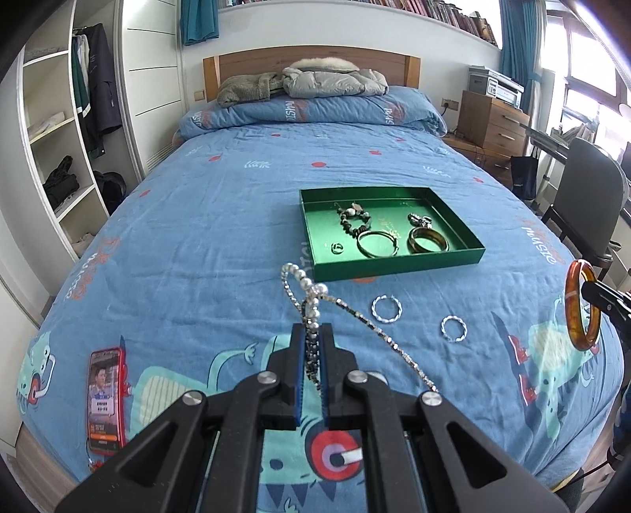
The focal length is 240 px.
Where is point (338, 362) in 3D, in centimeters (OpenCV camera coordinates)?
(1.0, 3.6, 8.4)

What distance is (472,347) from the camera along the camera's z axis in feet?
0.822

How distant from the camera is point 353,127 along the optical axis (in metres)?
1.062

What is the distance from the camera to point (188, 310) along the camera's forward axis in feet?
0.988

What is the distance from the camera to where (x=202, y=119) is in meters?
1.039

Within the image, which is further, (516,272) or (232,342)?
(516,272)

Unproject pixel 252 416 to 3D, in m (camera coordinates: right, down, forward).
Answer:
(-0.016, 0.040, 0.054)

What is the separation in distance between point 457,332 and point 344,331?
0.153m

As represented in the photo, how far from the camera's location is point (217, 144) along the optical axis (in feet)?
2.890

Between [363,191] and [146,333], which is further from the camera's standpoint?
[363,191]

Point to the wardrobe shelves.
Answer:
[51,130]

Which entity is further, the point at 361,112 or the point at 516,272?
the point at 361,112

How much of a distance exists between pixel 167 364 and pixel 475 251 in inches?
19.05

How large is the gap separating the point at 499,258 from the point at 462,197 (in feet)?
0.820

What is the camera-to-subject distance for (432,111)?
108.9 centimetres

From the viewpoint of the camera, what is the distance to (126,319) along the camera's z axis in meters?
0.289

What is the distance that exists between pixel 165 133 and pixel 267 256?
4.988 ft

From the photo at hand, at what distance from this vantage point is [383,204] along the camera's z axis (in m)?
0.483

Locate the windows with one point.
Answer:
[592,79]
